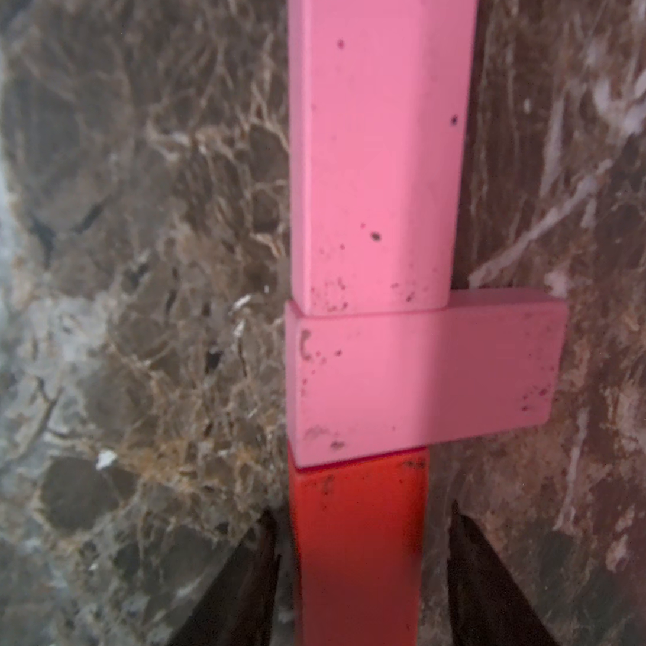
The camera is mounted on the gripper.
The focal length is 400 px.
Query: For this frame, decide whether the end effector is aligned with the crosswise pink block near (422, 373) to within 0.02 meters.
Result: No
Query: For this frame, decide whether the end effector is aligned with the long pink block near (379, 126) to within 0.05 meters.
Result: No
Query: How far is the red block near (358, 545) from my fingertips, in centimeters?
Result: I estimate 0.6 centimeters.
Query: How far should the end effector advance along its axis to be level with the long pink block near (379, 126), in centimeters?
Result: Around 0.9 centimeters to go.
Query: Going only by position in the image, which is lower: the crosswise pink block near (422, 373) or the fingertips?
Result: In the image, the fingertips appear lower than the crosswise pink block near (422, 373).
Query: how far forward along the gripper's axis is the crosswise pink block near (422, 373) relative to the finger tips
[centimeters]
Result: 0.6 centimeters ahead.
